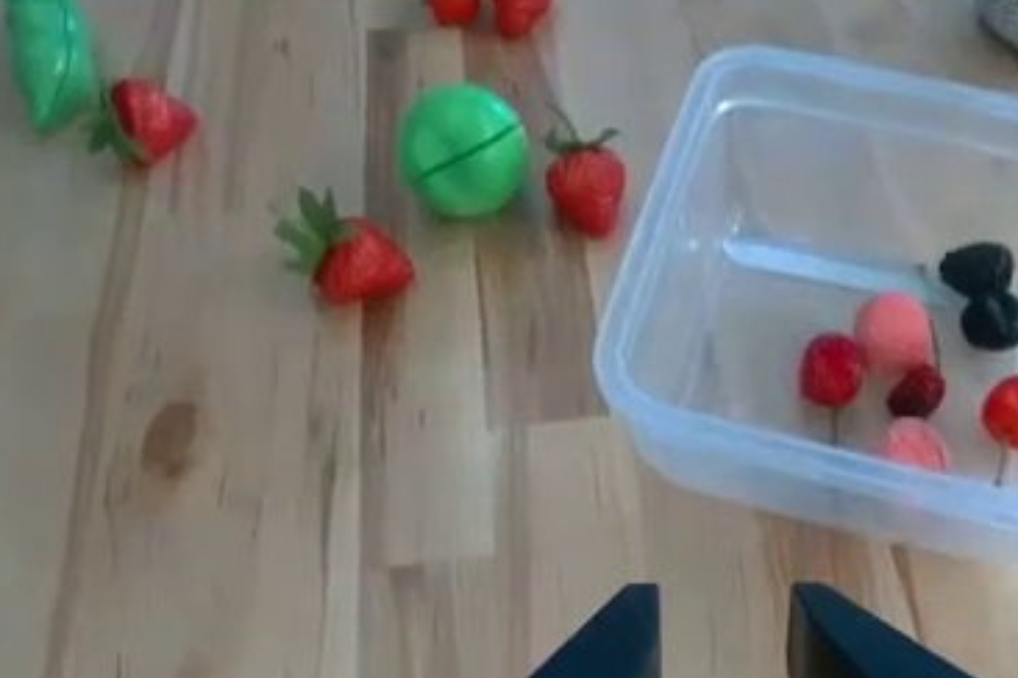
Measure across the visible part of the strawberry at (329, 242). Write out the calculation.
Physical size ≈ 4.3 cm
Edges: (297, 210), (384, 296)
Size in the image = sqrt((384 - 297)^2 + (296 - 210)^2) = 122 px
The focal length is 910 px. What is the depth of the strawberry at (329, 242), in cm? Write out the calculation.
Distance from the camera = focal length * physical size / size in the image = 910 * 4.3 / 122 = 32.1 cm
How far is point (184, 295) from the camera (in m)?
0.341
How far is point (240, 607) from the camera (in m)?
0.283
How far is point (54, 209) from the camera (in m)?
0.358
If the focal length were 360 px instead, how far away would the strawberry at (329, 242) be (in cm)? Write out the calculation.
Distance from the camera = focal length * physical size / size in the image = 360 * 4.3 / 122 = 12.7 cm
